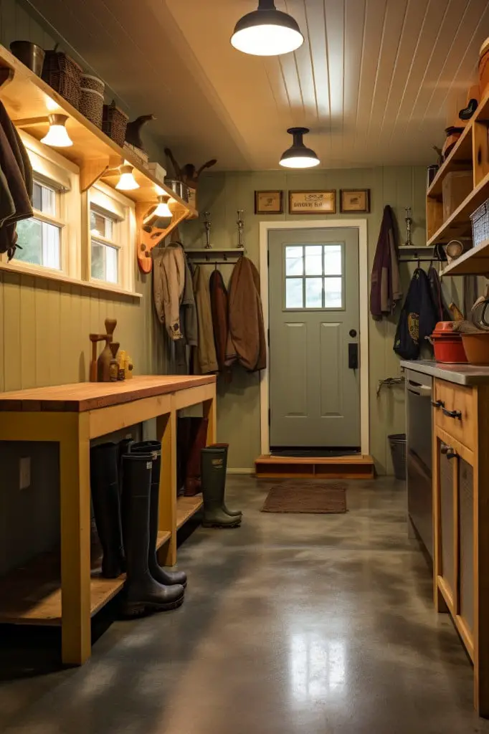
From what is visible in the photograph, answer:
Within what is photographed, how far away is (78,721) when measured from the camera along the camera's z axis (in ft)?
6.15

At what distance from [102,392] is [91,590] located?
2.35 feet

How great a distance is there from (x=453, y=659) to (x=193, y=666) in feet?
2.76

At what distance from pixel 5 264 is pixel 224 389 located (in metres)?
3.53

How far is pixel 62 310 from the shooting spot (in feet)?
11.0

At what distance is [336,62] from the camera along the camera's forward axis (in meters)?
3.74

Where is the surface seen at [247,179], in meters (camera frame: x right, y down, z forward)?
(0.03, -1.62, 6.04)

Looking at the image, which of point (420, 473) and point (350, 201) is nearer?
point (420, 473)

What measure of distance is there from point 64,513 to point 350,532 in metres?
2.12

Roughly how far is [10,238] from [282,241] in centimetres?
385

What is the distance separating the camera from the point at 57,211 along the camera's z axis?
11.2 ft

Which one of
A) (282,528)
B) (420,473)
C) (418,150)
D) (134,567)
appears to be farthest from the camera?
(418,150)

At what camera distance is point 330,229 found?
5977 millimetres

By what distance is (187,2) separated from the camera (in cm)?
306

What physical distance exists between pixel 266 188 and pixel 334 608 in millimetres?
4124

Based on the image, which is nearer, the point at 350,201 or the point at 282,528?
the point at 282,528

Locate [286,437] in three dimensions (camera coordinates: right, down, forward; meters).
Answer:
(0.36, 0.61, 6.07)

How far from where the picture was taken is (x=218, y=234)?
6039 mm

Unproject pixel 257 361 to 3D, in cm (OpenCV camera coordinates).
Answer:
(11, -4, 584)

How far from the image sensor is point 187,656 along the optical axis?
230 centimetres

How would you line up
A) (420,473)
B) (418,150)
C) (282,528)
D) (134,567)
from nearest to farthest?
(134,567)
(420,473)
(282,528)
(418,150)

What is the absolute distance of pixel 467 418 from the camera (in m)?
2.09

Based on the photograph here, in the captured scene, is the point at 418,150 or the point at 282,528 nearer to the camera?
the point at 282,528
